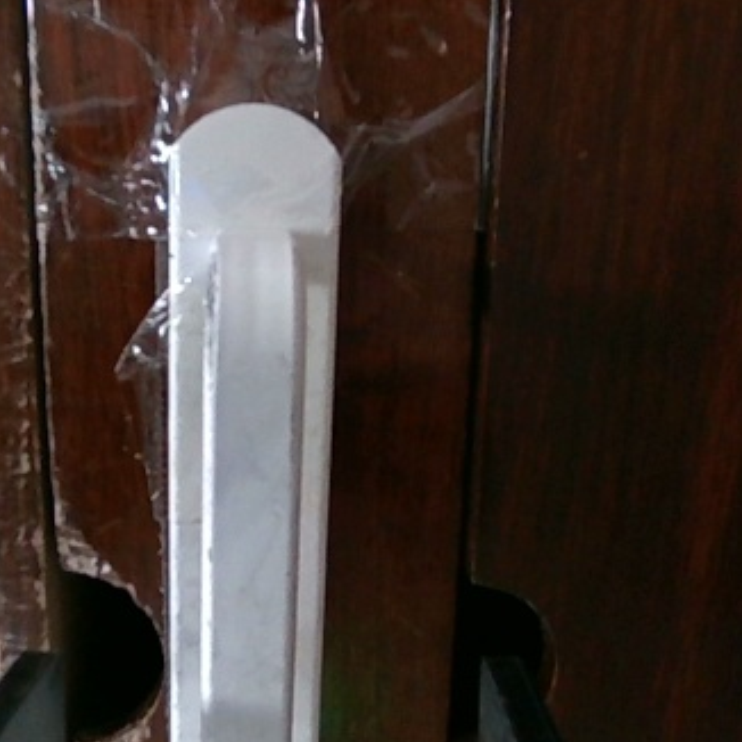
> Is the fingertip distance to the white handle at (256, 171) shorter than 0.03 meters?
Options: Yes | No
No
